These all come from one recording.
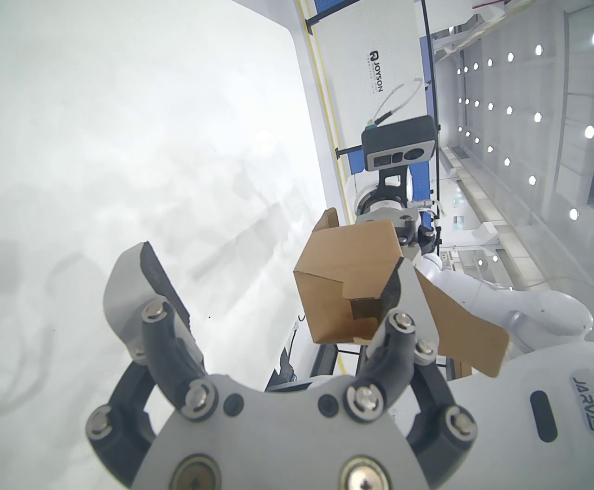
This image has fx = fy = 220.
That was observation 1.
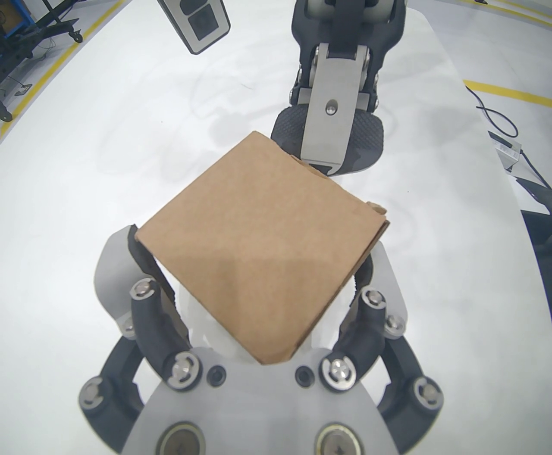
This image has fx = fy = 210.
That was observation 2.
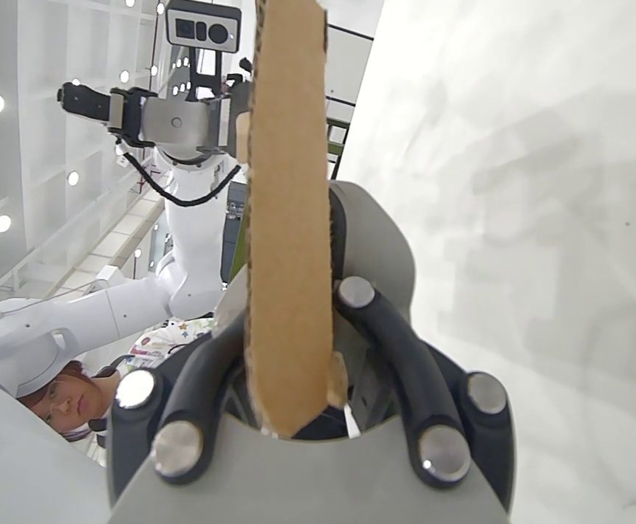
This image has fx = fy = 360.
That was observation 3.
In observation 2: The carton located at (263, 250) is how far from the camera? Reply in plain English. Estimated at 85 millimetres.
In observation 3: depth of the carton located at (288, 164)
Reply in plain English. I'd estimate 78 millimetres.
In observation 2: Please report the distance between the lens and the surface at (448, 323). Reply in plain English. 146 millimetres or so.
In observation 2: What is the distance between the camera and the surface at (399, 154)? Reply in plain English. It's about 212 millimetres away.
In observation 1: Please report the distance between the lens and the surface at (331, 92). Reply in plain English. The depth is 2589 millimetres.
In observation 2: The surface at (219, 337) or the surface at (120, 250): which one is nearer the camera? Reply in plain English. Closer: the surface at (120, 250)
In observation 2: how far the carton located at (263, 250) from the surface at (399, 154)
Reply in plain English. Approximately 211 millimetres.
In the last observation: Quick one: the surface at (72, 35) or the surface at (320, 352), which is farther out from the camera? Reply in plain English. I think the surface at (72, 35).
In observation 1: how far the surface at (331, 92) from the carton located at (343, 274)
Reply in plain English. 3116 millimetres or so.
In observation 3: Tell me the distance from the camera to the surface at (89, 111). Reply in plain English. I'd say 229 millimetres.
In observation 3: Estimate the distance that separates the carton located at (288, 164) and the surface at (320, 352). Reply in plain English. The distance is about 42 millimetres.
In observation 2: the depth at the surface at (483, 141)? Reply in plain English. The surface at (483, 141) sits about 223 millimetres away.
